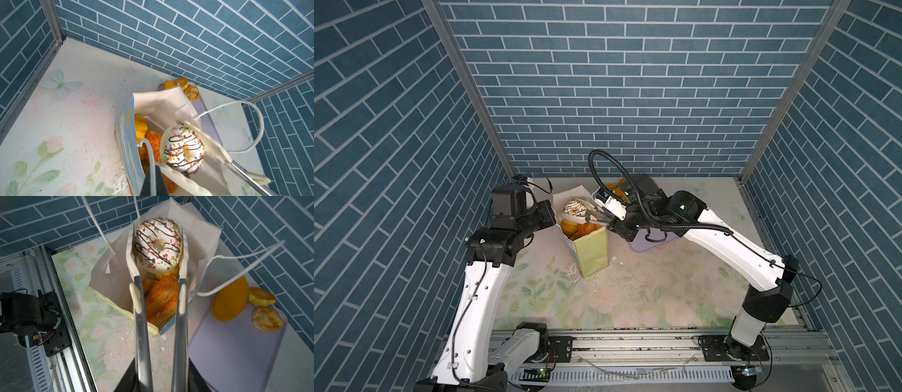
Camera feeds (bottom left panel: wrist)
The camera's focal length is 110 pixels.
(1) how far sideways is the lavender tray at pixel <229, 348> from the tool tip
(in inches)
Solution: I'd say 9.8in to the right.
(2) Tell me the along-axis distance from the gripper's tips to the orange croissant at pixel <161, 301>. (in inches)
Solution: I'd say 5.7in.
(3) Estimate how far the oval loaf at pixel <229, 301> sits to the left or right of the gripper tips. (in inches)
Solution: I'd say 9.5in to the right.
(4) Figure out if the end effector must move up or down in its own image frame to point at the doughnut at pixel <153, 255>.
Solution: It's up.
